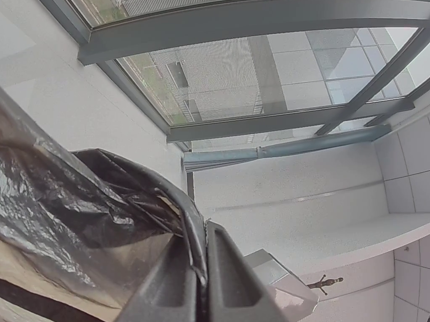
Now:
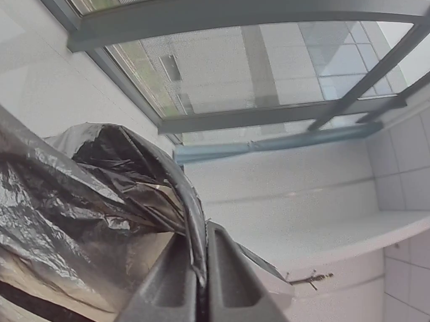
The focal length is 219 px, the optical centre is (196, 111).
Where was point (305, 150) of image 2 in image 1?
[314, 154]
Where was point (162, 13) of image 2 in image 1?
[169, 22]
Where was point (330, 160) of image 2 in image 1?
[339, 164]
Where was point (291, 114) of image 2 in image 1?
[299, 119]
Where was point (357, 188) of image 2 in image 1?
[367, 191]
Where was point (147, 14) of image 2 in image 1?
[154, 23]
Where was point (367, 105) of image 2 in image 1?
[375, 108]
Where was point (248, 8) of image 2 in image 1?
[254, 16]
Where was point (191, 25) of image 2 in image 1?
[198, 34]
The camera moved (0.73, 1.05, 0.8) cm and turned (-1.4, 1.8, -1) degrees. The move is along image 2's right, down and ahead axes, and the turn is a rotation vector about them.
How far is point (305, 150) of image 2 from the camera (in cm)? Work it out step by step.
Same point in image 1: (314, 154)
Lens distortion: too large to triangulate
Depth by eye ≈ 285.9 cm
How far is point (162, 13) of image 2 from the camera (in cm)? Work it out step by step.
Same point in image 1: (169, 22)
Lens distortion: too large to triangulate
Depth by eye ≈ 89.4 cm
